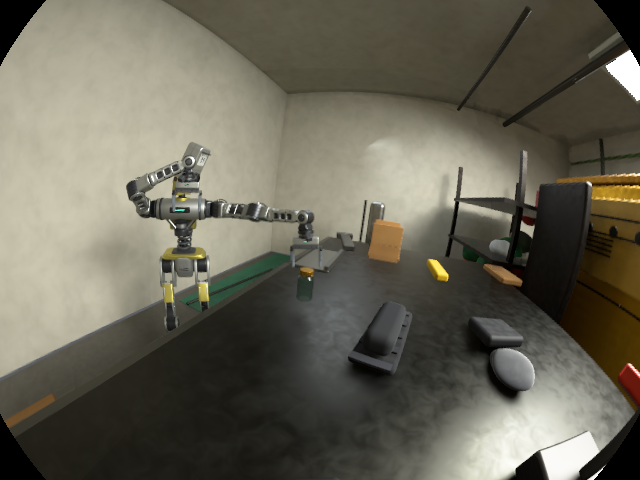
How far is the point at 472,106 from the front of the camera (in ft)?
9.196

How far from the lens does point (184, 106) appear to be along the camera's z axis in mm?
1834

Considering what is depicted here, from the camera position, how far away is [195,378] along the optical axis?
423 millimetres

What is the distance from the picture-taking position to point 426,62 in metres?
2.055

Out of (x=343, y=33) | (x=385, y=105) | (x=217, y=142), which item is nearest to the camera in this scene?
(x=343, y=33)

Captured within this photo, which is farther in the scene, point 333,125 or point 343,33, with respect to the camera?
point 333,125

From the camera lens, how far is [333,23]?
5.380ft

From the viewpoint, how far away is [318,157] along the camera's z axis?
3.965 m

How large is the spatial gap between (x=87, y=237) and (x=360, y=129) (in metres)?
4.228

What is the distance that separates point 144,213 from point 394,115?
13.128ft

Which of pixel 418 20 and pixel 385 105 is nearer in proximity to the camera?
pixel 418 20

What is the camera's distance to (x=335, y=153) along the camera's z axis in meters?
3.858

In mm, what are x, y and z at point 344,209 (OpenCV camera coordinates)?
(451, -562, 3999)

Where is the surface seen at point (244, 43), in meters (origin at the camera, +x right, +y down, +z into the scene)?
(-1.040, -2.705, 2.034)

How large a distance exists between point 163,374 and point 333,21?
10.257 ft

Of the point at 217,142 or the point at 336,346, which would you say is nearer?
the point at 336,346

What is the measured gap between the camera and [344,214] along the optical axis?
401.6cm

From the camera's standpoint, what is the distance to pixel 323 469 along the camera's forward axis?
25.0cm

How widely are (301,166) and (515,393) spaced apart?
4300 mm

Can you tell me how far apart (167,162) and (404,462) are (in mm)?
2750

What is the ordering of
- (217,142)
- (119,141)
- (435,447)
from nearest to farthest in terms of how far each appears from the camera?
1. (435,447)
2. (119,141)
3. (217,142)

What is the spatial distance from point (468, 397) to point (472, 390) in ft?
0.122

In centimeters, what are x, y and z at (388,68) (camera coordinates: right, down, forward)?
(102.6, -256.8, 247.3)
